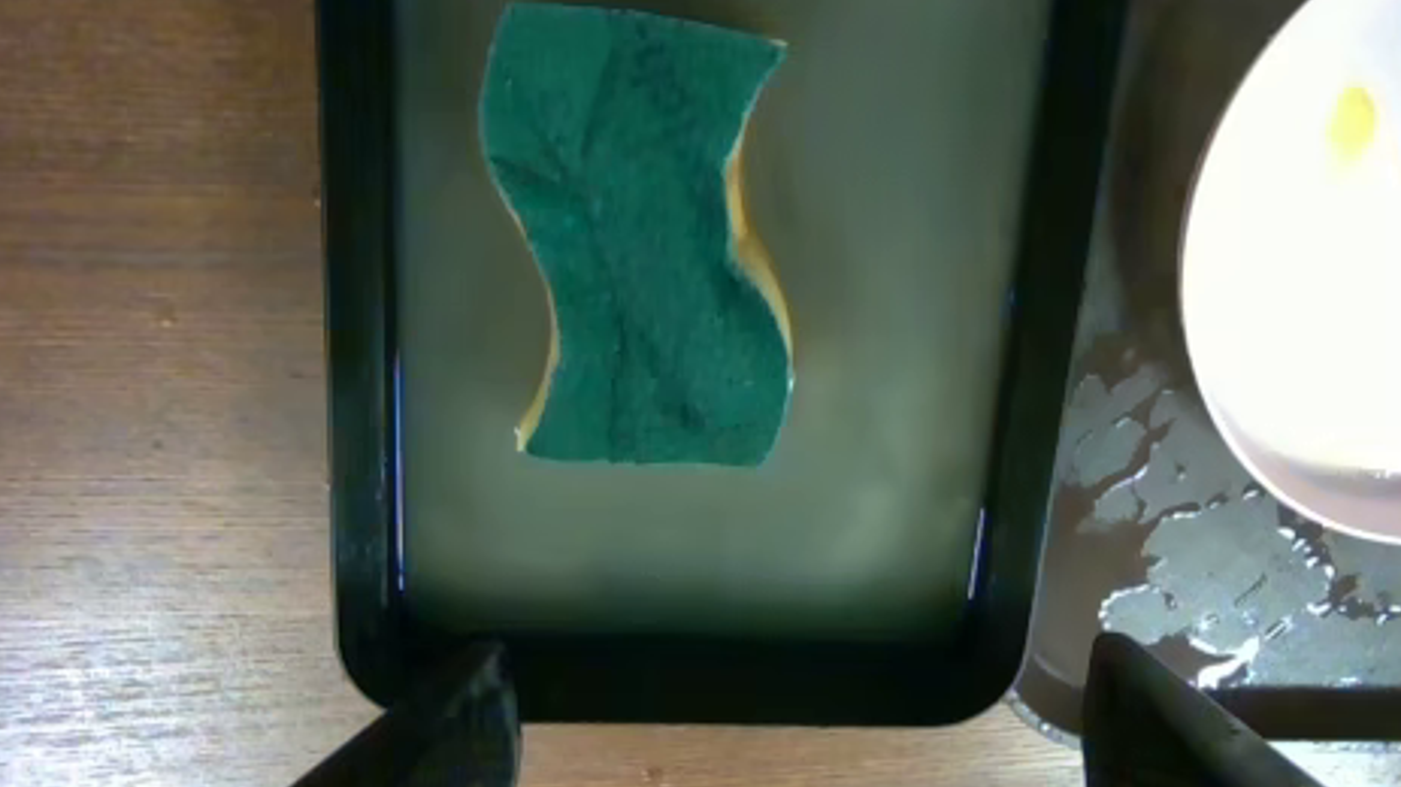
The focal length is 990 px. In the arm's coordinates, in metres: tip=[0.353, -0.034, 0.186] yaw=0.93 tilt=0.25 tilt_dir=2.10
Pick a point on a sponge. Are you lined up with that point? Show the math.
Sponge: at (618, 89)
Where the gripper would land: (740, 330)
Error right in the image ≈ -0.029 m
Error up in the image ≈ 0.061 m
Image right, in the arm's axes = (cos(yaw), sin(yaw)) = (cos(0.93), sin(0.93)) = (0.598, 0.802)
Image up, in the arm's axes = (-sin(yaw), cos(yaw)) = (-0.802, 0.598)
Move = error right · image right + error up · image up = -0.029 · (0.598, 0.802) + 0.061 · (-0.802, 0.598) = (-0.066, 0.013) m
New position = tip + move = (0.353, -0.034) + (-0.066, 0.013) = (0.287, -0.021) m
Length of the move = √((-0.066)² + 0.013²) = 0.067 m
Lined up (within 0.02 m)? 0.067 ≥ 0.02, so no
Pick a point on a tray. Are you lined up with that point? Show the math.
Tray: at (1354, 640)
Where the gripper would land: (740, 330)
Error right in the image ≈ 0.210 m
Error up in the image ≈ -0.118 m
Image right, in the arm's axes = (cos(yaw), sin(yaw)) = (cos(0.93), sin(0.93)) = (0.598, 0.802)
Image up, in the arm's axes = (-sin(yaw), cos(yaw)) = (-0.802, 0.598)
Move = error right · image right + error up · image up = 0.210 · (0.598, 0.802) + (-0.118) · (-0.802, 0.598) = (0.220, 0.098) m
New position = tip + move = (0.353, -0.034) + (0.220, 0.098) = (0.573, 0.064) m
Length of the move = √(0.220² + 0.098²) = 0.241 m
Lined up (within 0.02 m)? 0.241 ≥ 0.02, so no
